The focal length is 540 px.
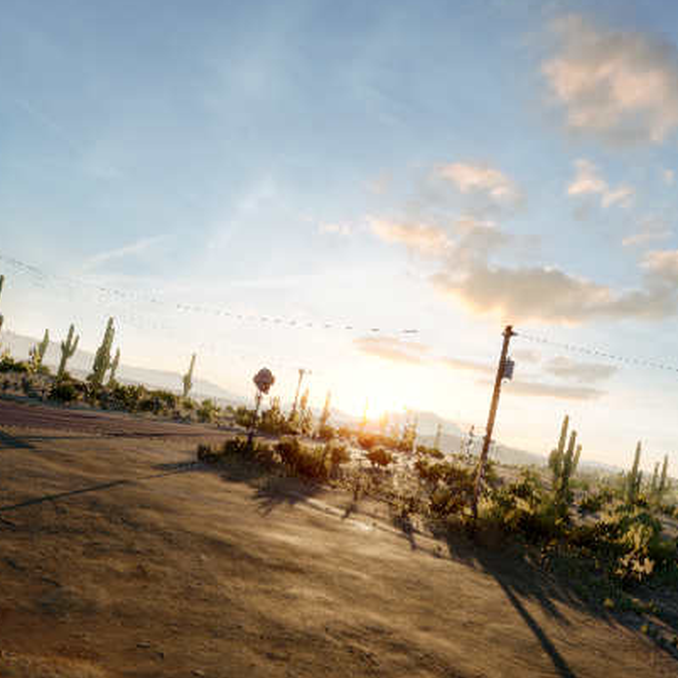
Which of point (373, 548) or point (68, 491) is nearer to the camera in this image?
point (68, 491)

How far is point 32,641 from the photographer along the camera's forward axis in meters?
5.73

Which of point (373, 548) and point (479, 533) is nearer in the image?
point (373, 548)

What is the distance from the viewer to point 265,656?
6717 mm

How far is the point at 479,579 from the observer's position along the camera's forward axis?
14.0 meters

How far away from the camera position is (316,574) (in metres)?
10.7

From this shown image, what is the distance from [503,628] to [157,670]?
7.19 m

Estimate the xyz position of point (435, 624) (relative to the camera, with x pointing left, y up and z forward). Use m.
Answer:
(-1.74, -5.26, 9.56)

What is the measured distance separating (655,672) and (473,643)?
3837mm

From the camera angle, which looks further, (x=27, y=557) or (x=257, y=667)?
(x=27, y=557)

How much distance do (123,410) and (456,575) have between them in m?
34.6

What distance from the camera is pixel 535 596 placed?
13.6 m

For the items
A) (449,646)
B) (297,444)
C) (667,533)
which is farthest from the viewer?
(667,533)

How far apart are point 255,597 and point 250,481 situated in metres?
12.2

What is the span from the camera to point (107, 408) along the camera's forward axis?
38076 millimetres

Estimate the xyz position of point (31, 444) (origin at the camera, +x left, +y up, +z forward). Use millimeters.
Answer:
(10300, -3610, 17008)

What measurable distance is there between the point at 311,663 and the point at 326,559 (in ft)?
17.5

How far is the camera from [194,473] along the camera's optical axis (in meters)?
19.2

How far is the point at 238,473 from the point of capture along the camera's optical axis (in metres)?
22.2

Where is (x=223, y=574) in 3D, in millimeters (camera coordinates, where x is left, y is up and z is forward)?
(2149, -4396, 9470)

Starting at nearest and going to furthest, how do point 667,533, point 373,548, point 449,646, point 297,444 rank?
point 449,646 < point 373,548 < point 297,444 < point 667,533

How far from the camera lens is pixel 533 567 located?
57.5ft

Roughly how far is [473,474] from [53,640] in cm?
4935
